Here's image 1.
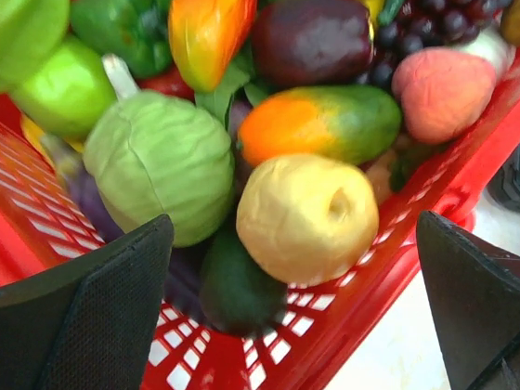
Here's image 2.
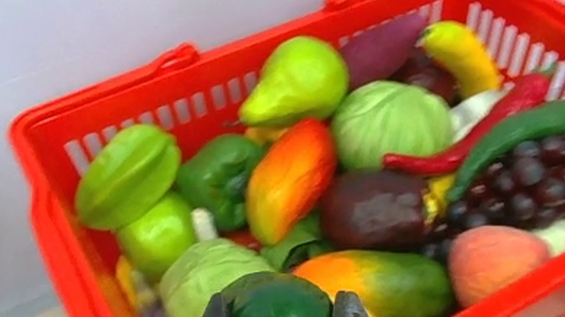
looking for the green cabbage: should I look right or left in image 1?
left
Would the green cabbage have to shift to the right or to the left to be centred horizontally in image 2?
left
